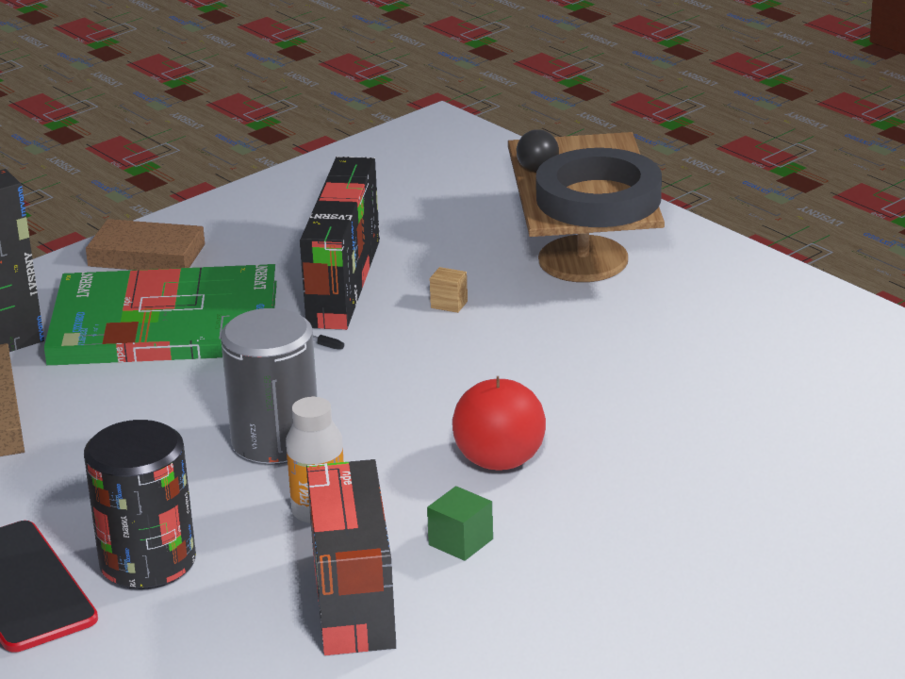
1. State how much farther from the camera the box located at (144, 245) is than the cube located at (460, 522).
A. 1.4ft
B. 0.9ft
A
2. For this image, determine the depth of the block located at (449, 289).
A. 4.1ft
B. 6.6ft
B
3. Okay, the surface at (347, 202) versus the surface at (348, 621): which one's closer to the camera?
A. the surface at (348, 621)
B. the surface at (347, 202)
A
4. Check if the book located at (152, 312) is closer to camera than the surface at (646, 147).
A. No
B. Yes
B
